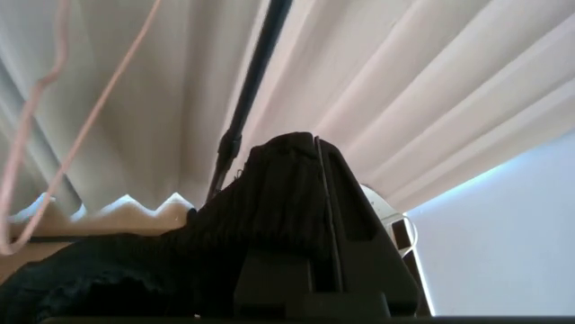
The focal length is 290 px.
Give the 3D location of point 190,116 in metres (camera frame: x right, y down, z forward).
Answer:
(-0.241, -0.115, 0.723)

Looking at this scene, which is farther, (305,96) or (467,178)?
(467,178)

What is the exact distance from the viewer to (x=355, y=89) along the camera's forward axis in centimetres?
63.4

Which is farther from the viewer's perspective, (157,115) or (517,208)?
(517,208)

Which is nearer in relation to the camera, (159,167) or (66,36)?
(66,36)

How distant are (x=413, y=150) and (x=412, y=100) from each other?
272mm

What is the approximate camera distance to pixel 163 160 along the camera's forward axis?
34.09 inches

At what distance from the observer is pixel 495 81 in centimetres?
61.1

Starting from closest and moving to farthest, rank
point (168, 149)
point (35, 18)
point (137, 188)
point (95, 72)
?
point (35, 18)
point (95, 72)
point (168, 149)
point (137, 188)

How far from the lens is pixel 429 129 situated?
0.786 meters

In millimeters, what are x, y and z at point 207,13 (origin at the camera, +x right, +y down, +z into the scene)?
(-124, -235, 456)

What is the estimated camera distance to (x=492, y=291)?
102.7cm

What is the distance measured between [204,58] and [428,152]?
2.379 ft

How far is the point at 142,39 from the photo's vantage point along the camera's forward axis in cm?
47.8

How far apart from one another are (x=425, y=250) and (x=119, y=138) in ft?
4.231

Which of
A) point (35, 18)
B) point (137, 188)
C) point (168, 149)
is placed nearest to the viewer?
point (35, 18)

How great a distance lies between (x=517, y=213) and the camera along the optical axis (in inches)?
38.41

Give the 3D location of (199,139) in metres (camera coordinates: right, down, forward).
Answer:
(-0.235, -0.063, 0.778)

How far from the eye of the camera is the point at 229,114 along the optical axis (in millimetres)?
649

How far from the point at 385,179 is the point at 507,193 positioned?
0.417 meters

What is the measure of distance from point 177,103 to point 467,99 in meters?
0.684

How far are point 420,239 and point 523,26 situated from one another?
1.055 metres

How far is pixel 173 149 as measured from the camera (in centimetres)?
85.8
